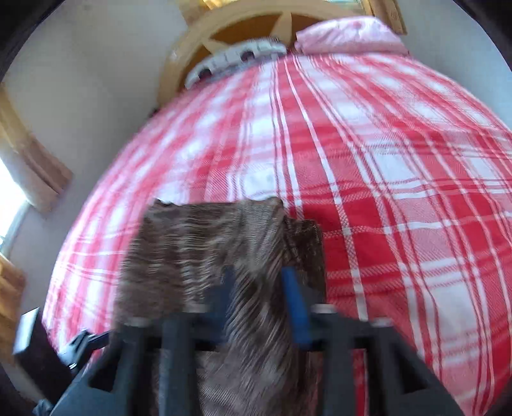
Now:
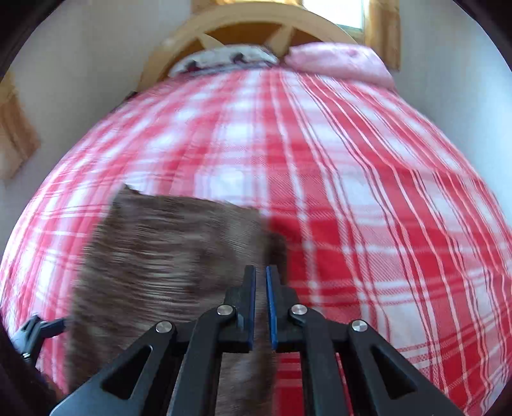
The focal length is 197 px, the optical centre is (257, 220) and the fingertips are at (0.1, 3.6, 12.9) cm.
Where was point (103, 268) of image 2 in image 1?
[138, 280]
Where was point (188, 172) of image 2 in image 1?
[219, 174]
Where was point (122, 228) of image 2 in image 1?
[154, 240]
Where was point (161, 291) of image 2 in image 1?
[192, 296]
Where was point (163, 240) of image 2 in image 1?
[191, 247]
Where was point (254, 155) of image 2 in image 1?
[282, 145]
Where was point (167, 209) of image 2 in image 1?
[192, 216]
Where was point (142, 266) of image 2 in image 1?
[175, 274]
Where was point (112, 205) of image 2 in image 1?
[144, 221]
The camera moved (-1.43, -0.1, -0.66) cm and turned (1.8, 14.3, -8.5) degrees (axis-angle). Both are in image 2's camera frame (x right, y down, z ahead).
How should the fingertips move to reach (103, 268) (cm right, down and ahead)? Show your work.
Match in image 1: (138, 280)
Lens distortion: too large to triangulate
Depth by eye ≈ 13.5 cm
Right of the camera ≈ -14.2 cm
Down from the camera ≈ 4.4 cm
Offset = (right, down, depth) - fingertips = (-14.2, 4.4, 13.5) - (0.1, 3.6, 12.9) = (-14.3, 0.8, 0.6) cm
Between the fingers? no
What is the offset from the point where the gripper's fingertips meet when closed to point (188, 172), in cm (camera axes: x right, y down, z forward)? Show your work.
Match in image 1: (219, 174)
Lens distortion: too large to triangulate
Depth by eye ≈ 28.0 cm
Right of the camera ≈ -10.5 cm
Down from the camera ≈ -7.3 cm
Offset = (right, down, depth) - fingertips = (-10.5, -7.3, 28.0) - (0.1, 3.6, 12.9) = (-10.6, -10.9, 15.1) cm
Between the fingers? no
